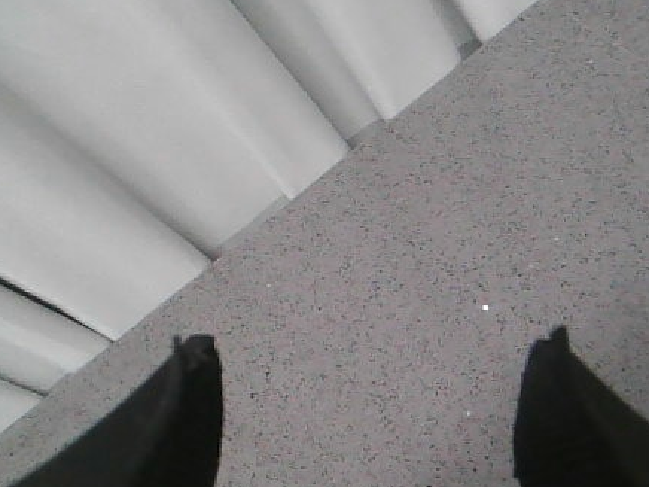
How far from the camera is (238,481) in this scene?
1.774 ft

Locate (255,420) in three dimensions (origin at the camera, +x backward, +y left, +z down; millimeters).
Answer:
(-559, 50, 129)

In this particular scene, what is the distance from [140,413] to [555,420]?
2.05 inches

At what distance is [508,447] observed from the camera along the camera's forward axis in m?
0.470

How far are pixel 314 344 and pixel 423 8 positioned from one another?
0.949ft

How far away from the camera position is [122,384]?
628 millimetres

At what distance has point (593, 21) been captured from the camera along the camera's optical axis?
604 mm

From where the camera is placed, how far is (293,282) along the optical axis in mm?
605

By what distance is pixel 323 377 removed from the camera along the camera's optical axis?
55.1 centimetres

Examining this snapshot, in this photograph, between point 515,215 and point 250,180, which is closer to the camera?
point 515,215

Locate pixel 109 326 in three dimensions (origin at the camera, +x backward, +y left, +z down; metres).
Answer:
(-0.645, 0.180, 0.069)

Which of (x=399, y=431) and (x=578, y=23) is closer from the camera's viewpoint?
(x=399, y=431)

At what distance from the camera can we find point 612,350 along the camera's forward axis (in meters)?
0.469

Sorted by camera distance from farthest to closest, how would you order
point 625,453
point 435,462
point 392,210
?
1. point 392,210
2. point 435,462
3. point 625,453

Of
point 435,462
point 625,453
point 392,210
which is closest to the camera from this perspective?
point 625,453

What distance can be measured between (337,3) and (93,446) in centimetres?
49.9

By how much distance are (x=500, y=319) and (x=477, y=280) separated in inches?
1.41

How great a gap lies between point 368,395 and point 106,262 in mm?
232

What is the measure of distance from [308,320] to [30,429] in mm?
256

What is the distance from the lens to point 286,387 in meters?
0.561

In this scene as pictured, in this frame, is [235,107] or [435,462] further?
[235,107]

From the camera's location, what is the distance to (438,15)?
24.36 inches

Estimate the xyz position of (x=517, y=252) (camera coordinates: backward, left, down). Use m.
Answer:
(-0.532, -0.141, 0.007)
